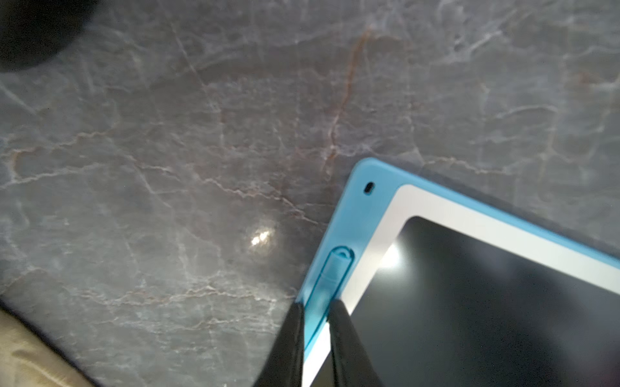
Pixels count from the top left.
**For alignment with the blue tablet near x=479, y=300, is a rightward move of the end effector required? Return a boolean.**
True

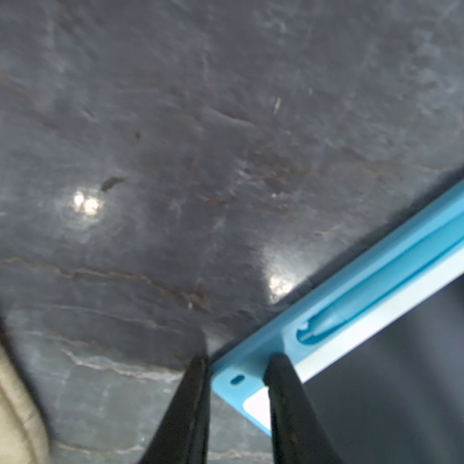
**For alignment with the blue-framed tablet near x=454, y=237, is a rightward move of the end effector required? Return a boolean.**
True

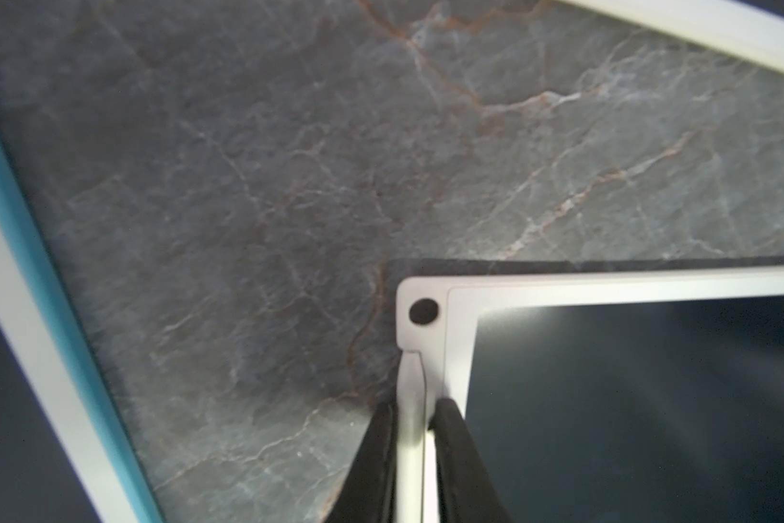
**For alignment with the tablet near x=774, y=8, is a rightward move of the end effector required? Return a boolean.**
True

